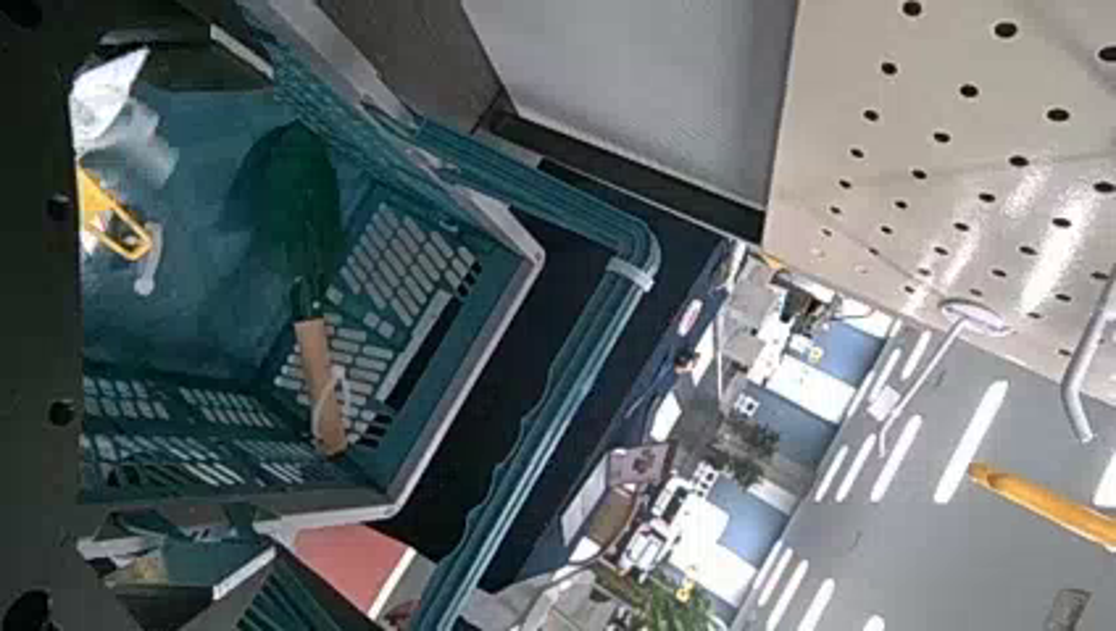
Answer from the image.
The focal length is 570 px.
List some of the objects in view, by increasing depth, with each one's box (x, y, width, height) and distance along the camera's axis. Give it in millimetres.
- white metal pegboard: [763, 0, 353, 379]; 246 mm
- teal plastic basket: [79, 34, 463, 492]; 392 mm

